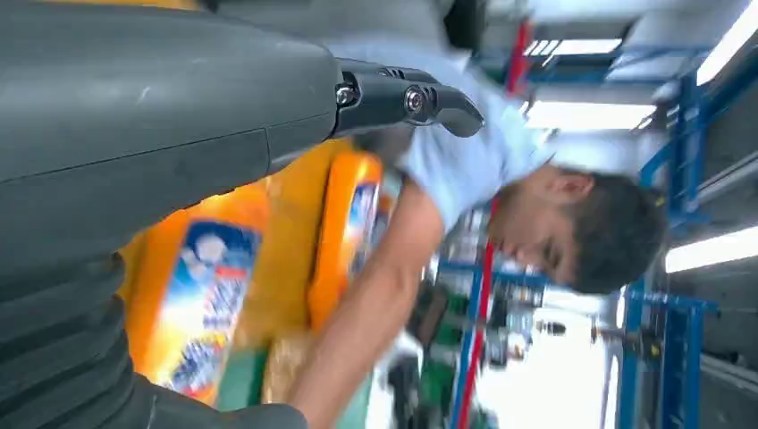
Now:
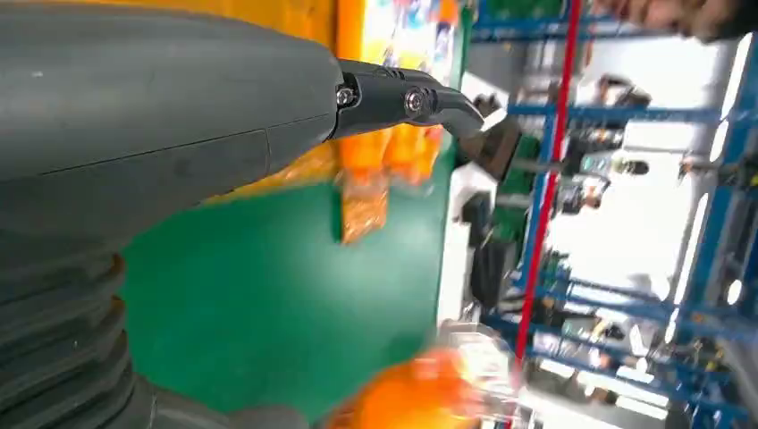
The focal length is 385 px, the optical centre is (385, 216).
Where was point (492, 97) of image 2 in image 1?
[424, 264]
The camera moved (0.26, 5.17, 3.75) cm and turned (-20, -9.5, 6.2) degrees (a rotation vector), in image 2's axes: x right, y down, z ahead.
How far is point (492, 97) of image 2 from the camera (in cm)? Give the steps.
Match in image 1: (424, 264)
Lens distortion: small
Corrected for the turn = (424, 264) rotated by (20, 9.5, -6.2) degrees = (490, 119)
Disparity in y = 119 - 97 = 22 px
Pixels from centre = 119 - 216 = -97 px
Depth = (focal length * move down - pixels from centre * move ahead) / disparity = (385 * 5.17 - (-97) * 3.75) / 22 = (1990.45 - (-363.75)) / 22 = 2354.2 / 22 = 107.0 cm
